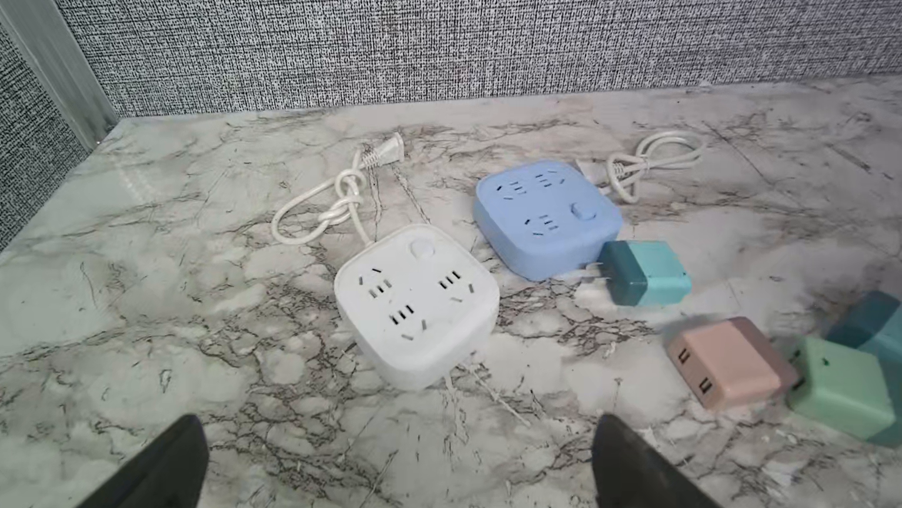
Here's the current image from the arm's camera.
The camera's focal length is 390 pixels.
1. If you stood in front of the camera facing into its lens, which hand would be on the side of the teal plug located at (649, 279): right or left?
left
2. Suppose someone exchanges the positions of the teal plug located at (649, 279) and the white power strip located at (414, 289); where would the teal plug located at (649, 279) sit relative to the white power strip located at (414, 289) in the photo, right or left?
left
